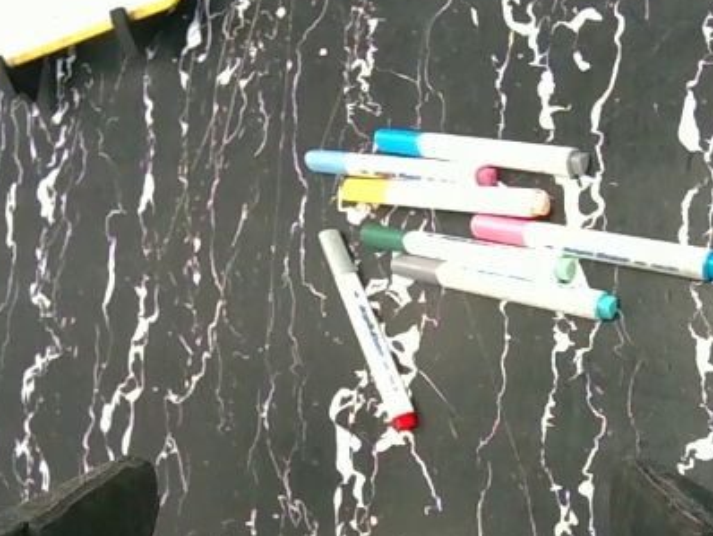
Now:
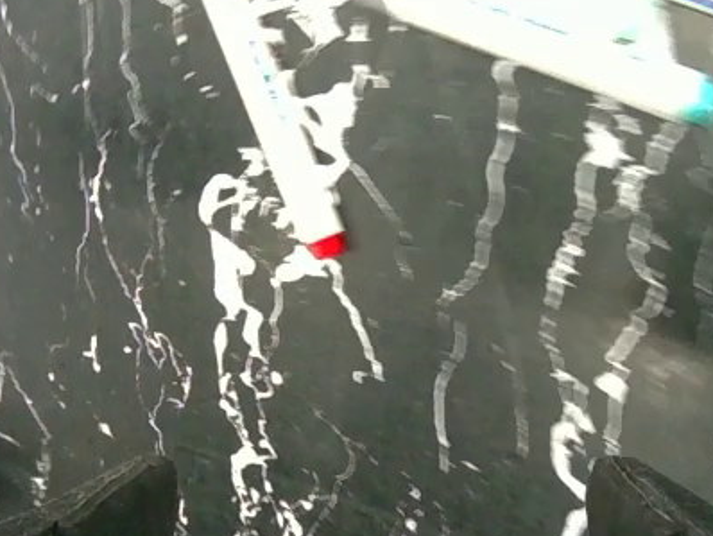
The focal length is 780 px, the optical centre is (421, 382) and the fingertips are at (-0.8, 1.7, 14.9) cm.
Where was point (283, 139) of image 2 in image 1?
[381, 361]
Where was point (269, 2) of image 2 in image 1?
[373, 288]
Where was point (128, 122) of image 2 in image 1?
[289, 365]
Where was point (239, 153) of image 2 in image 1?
[355, 374]
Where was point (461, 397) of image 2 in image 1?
[493, 514]
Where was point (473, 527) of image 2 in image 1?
out of view
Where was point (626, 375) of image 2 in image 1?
[593, 479]
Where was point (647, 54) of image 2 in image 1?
[576, 285]
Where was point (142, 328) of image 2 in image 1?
[287, 499]
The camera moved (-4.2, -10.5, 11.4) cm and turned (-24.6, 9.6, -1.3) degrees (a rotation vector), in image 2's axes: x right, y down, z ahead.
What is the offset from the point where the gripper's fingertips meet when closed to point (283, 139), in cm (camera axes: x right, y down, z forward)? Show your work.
Match in image 1: (381, 361)
Lens distortion: small
With the camera's turn undone = (381, 361) rotated by (24.6, -9.6, 1.3) degrees = (238, -10)
Shift in y = -10 - 139 = -149 px
Pixels from centre = -10 - 382 = -392 px
Depth = (focal length * move down - pixels from centre * move ahead) / shift = (780 * (-10.5) - (-392) * 11.4) / (-149) = (-8190 - (-4468.8)) / (-149) = -3721.2 / (-149) = 25.0 cm
Right of the camera = (x - centre x) * depth / focal length = (283 - 421) * 25.0 / 780 = -4.4 cm
Down from the camera = (y - centre y) * depth / focal length = (139 - 382) * 25.0 / 780 = -7.8 cm
Offset = (right, down, depth) - fingertips = (-4.4, -7.8, 25.0) - (-0.8, 1.7, 14.9) = (-3.6, -9.5, 10.1) cm
Is that point where the fingertips would close? no
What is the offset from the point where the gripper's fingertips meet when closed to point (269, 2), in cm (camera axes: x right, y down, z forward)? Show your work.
Match in image 1: (373, 288)
Lens distortion: small
With the camera's turn undone = (373, 288) rotated by (24.6, -9.6, 1.3) degrees = (224, -108)
Shift in y = -108 - 2 = -110 px
Pixels from centre = -108 - 382 = -490 px
Depth = (focal length * move down - pixels from centre * move ahead) / shift = (780 * (-10.5) - (-490) * 11.4) / (-110) = (-8190 - (-5586)) / (-110) = -2604 / (-110) = 23.7 cm
Right of the camera = (x - centre x) * depth / focal length = (269 - 421) * 23.7 / 780 = -4.6 cm
Down from the camera = (y - centre y) * depth / focal length = (2 - 382) * 23.7 / 780 = -11.5 cm
Offset = (right, down, depth) - fingertips = (-4.6, -11.5, 23.7) - (-0.8, 1.7, 14.9) = (-3.8, -13.2, 8.8) cm
Is that point where the fingertips would close? no
